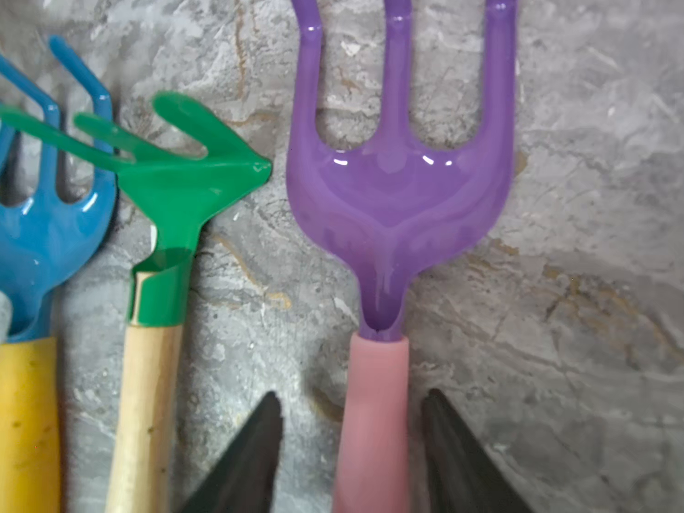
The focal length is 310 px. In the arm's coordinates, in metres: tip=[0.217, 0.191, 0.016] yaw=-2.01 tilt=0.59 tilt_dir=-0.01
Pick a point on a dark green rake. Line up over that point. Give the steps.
Dark green rake: pixel (171, 185)
Going straight down, the gripper lands at: (357, 408)
Offset right in the picture: about -0.077 m
Offset up in the picture: about 0.069 m
Picture right, in the arm's axes = (cos(yaw), sin(yaw)) = (cos(-2.01), sin(-2.01)) = (-0.425, -0.905)
Picture up, in the arm's axes = (-sin(yaw), cos(yaw)) = (0.905, -0.425)
Move = offset right * picture right + offset up * picture up = -0.077 * (-0.425, -0.905) + 0.069 * (0.905, -0.425) = (0.095, 0.040) m
Target = tip + move = (0.217, 0.191) + (0.095, 0.040) = (0.312, 0.231) m
Distance to move = sqrt(0.095^2 + 0.040^2) = 0.103 m
Lined up before the move (within 0.02 m)? 0.103 >= 0.02, so no
